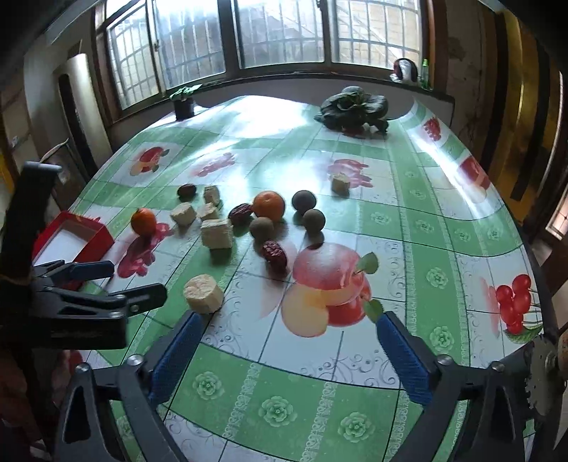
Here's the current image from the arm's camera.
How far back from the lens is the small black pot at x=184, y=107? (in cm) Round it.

45 centimeters

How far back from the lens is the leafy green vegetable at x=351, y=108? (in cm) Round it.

39 centimeters

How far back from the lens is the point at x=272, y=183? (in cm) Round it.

28 centimeters

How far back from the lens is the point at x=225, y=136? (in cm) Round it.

42 centimeters

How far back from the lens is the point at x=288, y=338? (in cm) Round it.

14 centimeters

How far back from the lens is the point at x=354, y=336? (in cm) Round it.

14 centimeters

